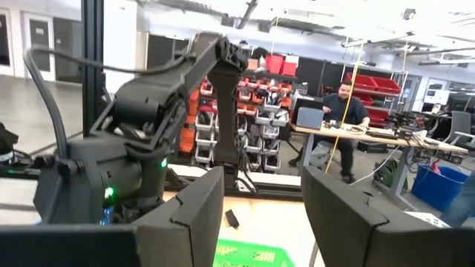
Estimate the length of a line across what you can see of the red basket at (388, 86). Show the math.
True size ≈ 49.3 cm
Opposite edges: (376, 84), (400, 87)
Size in pixels = sqrt((400 - 376)^2 + (87 - 84)^2) = 24 px
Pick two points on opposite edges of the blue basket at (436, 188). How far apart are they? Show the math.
True size ≈ 51.2 cm
Opposite edges: (427, 203), (445, 166)
Size in pixels = sqrt((445 - 427)^2 + (203 - 166)^2) = 41 px
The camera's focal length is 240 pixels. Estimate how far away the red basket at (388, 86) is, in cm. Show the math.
Distance = focal length * true size / size in pixels = 240 * 49.3 / 24 = 493.0 cm
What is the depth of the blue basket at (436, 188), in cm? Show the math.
Distance = focal length * true size / size in pixels = 240 * 51.2 / 41 = 299.7 cm
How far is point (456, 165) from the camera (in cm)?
314.2
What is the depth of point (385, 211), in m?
0.064
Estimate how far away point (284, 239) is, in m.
0.530
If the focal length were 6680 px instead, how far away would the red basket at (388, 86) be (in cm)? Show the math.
Distance = focal length * true size / size in pixels = 6680 * 49.3 / 24 = 13721.8 cm
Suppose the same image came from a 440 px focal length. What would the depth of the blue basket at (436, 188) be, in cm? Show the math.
Distance = focal length * true size / size in pixels = 440 * 51.2 / 41 = 549.5 cm
